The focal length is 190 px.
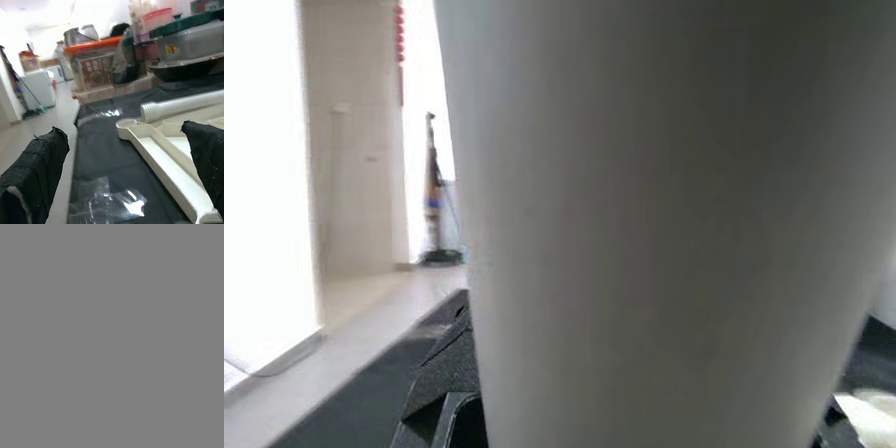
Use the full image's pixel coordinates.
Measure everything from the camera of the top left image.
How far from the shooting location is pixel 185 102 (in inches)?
20.70

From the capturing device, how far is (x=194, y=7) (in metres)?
1.085

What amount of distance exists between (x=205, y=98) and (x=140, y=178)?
31.2 centimetres

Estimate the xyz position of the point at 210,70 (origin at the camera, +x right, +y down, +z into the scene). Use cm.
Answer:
(51.7, -21.9, 98.3)

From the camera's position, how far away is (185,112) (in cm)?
52.1

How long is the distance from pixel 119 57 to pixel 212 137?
1204 mm

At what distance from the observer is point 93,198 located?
336 millimetres

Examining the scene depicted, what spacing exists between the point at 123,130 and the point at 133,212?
0.241 m

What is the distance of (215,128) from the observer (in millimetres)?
85

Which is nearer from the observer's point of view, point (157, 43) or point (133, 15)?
point (157, 43)

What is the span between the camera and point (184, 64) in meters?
0.917

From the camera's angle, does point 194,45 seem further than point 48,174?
Yes

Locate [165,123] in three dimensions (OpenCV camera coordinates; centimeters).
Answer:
(13.7, 2.9, 48.3)

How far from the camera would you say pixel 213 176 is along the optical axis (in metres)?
0.077

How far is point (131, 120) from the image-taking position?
545 millimetres

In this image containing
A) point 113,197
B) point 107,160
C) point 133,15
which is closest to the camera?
point 113,197

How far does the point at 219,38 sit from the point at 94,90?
2.485ft
